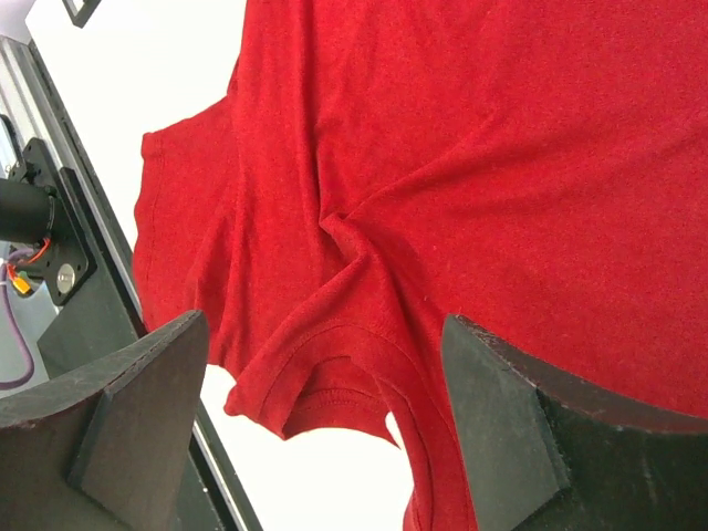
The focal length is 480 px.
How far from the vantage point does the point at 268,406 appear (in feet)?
0.996

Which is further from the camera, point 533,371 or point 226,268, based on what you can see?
point 226,268

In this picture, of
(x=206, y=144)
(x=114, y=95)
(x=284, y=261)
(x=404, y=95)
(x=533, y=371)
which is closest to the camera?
(x=533, y=371)

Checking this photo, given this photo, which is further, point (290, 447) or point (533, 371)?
point (290, 447)

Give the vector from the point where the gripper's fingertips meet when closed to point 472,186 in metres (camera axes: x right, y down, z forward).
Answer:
(0.080, -0.065, 0.139)

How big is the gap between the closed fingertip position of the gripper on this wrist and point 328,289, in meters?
0.135

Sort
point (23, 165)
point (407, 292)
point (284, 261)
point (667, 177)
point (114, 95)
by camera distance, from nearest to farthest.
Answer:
1. point (667, 177)
2. point (407, 292)
3. point (284, 261)
4. point (114, 95)
5. point (23, 165)

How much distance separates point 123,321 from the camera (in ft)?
1.416

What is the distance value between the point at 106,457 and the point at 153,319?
0.364 m

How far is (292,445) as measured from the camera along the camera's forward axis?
1.094ft

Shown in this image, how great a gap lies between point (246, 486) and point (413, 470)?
146 millimetres

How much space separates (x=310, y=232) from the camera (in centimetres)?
32.4

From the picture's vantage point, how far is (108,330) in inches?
17.29

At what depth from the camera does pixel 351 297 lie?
11.28 inches

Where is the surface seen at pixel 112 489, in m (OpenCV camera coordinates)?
(-0.043, 0.040, 0.082)

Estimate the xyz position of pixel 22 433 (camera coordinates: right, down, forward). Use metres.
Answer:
(-0.042, 0.021, 0.058)

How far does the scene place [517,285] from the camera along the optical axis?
271 mm

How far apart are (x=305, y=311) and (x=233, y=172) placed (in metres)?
0.151

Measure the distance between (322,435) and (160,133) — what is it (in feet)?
0.966

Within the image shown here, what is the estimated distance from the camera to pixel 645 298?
24.3cm

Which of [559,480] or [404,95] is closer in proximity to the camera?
[559,480]

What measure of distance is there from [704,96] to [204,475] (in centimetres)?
40.1

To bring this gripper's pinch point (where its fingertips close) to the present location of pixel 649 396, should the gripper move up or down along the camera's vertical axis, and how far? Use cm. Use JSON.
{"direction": "down", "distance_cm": 4.6}

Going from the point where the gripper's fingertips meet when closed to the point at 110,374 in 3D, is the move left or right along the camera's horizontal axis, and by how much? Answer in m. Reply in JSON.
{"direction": "left", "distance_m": 0.038}

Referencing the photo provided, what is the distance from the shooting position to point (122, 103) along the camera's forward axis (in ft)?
1.533

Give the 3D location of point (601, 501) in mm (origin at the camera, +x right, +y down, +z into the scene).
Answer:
(33, 31, 64)

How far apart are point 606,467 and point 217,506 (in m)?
0.365
